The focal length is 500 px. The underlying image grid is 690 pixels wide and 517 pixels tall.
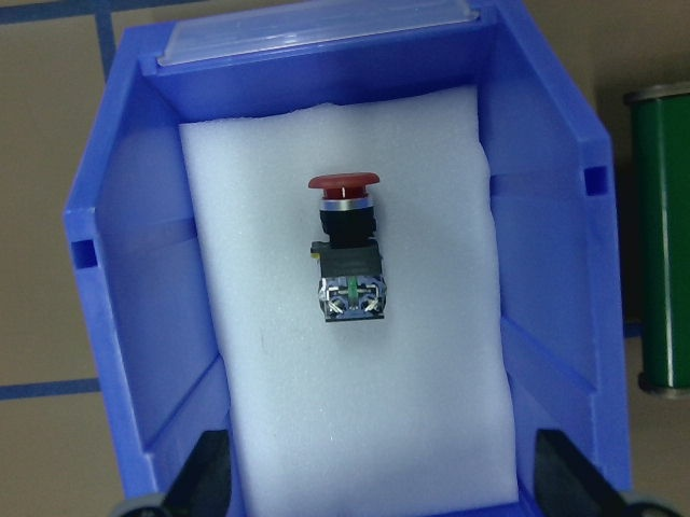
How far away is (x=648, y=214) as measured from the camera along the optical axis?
0.269m

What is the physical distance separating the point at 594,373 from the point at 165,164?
0.223 m

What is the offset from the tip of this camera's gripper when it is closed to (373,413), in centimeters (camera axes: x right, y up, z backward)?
(0.3, -3.7, -14.5)

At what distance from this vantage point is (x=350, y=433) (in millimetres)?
307

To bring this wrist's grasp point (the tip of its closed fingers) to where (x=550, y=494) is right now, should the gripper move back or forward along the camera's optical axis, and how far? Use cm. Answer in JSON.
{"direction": "back", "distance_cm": 2.6}

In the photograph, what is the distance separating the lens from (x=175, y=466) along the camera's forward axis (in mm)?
224

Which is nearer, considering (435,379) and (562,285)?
(562,285)

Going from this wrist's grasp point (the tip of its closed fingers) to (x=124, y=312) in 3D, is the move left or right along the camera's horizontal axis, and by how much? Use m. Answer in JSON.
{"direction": "left", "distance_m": 0.103}

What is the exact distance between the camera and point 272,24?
9.52 inches

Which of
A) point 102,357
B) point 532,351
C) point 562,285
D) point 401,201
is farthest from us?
point 401,201

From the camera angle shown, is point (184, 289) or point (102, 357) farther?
point (184, 289)

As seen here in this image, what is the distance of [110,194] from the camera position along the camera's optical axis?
0.653ft

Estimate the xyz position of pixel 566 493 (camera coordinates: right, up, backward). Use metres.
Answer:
(0.054, -0.059, -0.124)

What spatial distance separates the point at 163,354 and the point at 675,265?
0.865 ft

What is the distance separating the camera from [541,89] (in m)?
0.207

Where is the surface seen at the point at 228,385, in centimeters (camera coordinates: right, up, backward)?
(-7.3, -7.7, -30.1)

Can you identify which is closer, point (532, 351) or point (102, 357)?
point (102, 357)

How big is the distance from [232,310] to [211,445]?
0.166 metres

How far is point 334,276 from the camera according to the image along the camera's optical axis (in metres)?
0.269

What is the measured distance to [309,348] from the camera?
29.9cm

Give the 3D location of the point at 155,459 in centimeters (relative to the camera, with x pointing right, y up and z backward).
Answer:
(-8.1, -8.4, -20.7)

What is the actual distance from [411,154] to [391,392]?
0.143 meters

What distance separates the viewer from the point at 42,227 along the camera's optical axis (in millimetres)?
294

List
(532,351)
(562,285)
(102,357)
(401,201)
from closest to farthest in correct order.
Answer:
(102,357), (562,285), (532,351), (401,201)

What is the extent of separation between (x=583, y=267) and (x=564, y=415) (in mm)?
77

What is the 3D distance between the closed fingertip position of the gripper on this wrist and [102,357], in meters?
0.115

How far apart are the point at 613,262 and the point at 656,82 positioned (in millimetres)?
161
